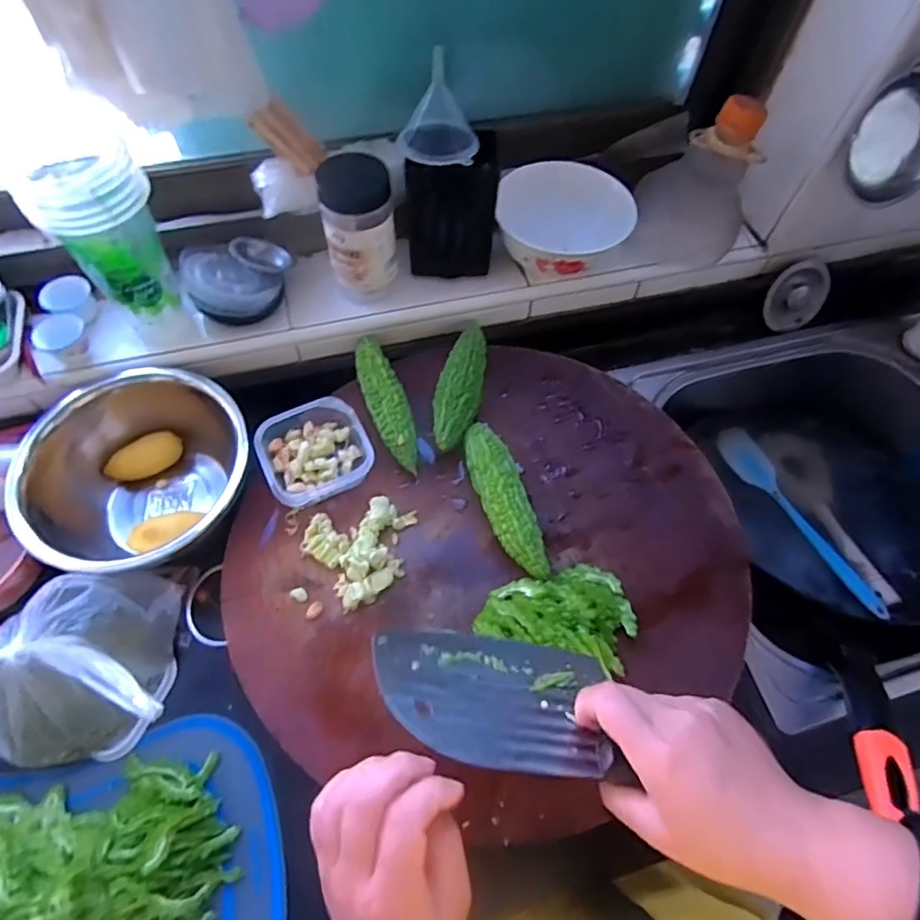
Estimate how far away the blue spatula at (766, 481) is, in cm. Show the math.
Edge pixels: (723, 432), (880, 619)
Real span ~ 28.6 cm
Span in pixels = sqrt((880 - 723)**2 + (619 - 432)**2) = 244 px
Focal length ~ 580 px
Depth = focal length * real span / span in pixels = 580 * 28.6 / 244 = 68.0 cm
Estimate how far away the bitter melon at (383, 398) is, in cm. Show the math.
Edge pixels: (364, 338), (414, 476)
Real span ~ 13.7 cm
Span in pixels = sqrt((414 - 364)**2 + (476 - 338)**2) = 147 px
Depth = focal length * real span / span in pixels = 580 * 13.7 / 147 = 54.1 cm
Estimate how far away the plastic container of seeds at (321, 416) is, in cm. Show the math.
Edge pixels: (262, 473), (365, 429)
Real span ~ 9.9 cm
Span in pixels = sqrt((365 - 262)**2 + (473 - 429)**2) = 112 px
Depth = focal length * real span / span in pixels = 580 * 9.9 / 112 = 51.3 cm
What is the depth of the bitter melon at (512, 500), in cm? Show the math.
Edge pixels: (472, 424), (540, 579)
Real span ~ 14.6 cm
Span in pixels = sqrt((540 - 472)**2 + (579 - 424)**2) = 169 px
Depth = focal length * real span / span in pixels = 580 * 14.6 / 169 = 50.1 cm
